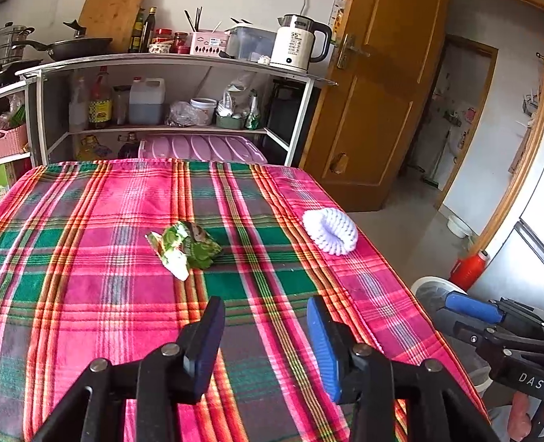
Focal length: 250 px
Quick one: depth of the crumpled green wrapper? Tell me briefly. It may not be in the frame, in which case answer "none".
Its depth is about 216 millimeters.
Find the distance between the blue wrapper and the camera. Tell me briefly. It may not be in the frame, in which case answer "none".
none
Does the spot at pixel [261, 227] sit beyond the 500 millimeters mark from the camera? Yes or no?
No
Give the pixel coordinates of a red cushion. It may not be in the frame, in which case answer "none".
none
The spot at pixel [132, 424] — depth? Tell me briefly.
About 101 millimeters.
